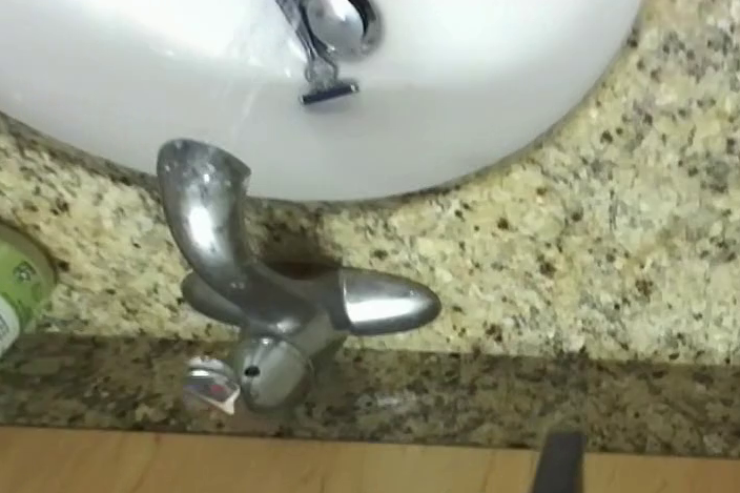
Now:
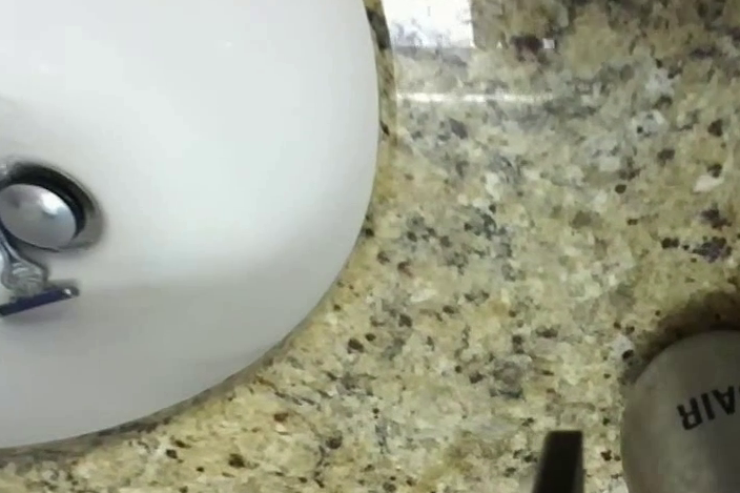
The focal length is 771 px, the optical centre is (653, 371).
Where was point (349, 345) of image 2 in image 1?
[602, 136]
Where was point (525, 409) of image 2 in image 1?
[726, 201]
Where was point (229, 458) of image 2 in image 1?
[498, 221]
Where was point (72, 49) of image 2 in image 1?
out of view
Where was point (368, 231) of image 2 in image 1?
[633, 43]
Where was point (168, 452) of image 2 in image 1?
[456, 212]
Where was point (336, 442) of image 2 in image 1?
[578, 216]
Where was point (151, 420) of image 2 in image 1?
[444, 187]
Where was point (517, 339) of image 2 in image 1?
[731, 141]
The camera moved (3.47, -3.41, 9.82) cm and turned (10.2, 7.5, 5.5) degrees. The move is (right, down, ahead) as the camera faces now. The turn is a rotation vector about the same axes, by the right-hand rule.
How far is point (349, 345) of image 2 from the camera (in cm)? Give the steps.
Same point in image 1: (602, 136)
Lens distortion: small
With the camera's turn undone = (602, 136) rotated by (-10.2, -7.5, -5.5) degrees = (487, 287)
Shift in x = 487 − 349 = 138 px
Pixels from centre = 487 − 653 = -166 px
Depth = (focal length × move right − pixels from centre × move ahead) ÷ shift = (771 × 3.47 − (-166) × 9.82) ÷ 138 = (2675.37 − (-1630.12)) ÷ 138 = 4305.49 ÷ 138 = 31.2 cm
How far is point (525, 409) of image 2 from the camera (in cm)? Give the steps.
Same point in image 1: (726, 201)
Lens distortion: small
With the camera's turn undone = (726, 201) rotated by (-10.2, -7.5, -5.5) degrees = (615, 340)
Shift in x = 615 − 525 = 90 px
Pixels from centre = 615 − 653 = -38 px
Depth = (focal length × move right − pixels from centre × move ahead) ÷ shift = (771 × 3.47 − (-38) × 9.82) ÷ 90 = (2675.37 − (-373.16)) ÷ 90 = 3048.53 ÷ 90 = 33.9 cm
